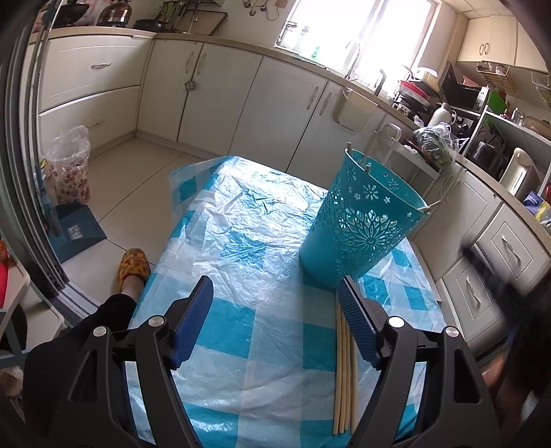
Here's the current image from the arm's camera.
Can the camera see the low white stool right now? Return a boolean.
false

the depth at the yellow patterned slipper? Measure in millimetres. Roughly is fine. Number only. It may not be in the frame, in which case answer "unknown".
506

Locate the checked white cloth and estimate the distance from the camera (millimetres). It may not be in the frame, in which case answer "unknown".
unknown

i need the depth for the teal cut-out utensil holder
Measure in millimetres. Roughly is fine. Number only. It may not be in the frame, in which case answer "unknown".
204

